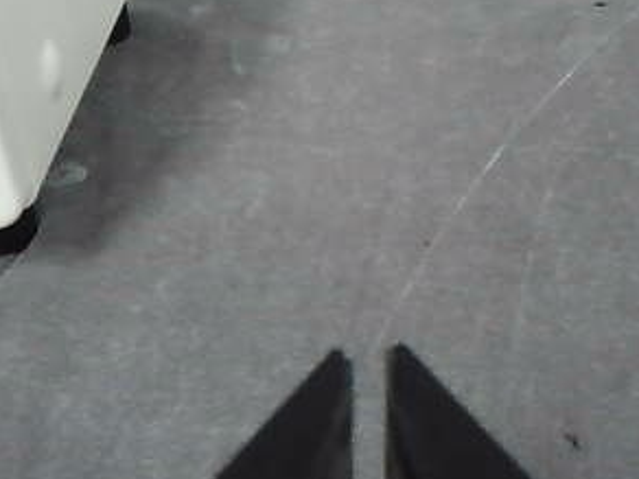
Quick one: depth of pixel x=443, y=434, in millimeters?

98 mm

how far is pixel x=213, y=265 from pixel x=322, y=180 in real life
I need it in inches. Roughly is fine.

2 in

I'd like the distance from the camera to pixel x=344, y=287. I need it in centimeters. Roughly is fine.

31 cm

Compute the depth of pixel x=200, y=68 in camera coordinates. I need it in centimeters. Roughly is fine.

42 cm

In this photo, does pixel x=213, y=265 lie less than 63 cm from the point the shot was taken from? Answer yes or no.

yes

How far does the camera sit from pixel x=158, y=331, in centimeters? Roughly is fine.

30 cm

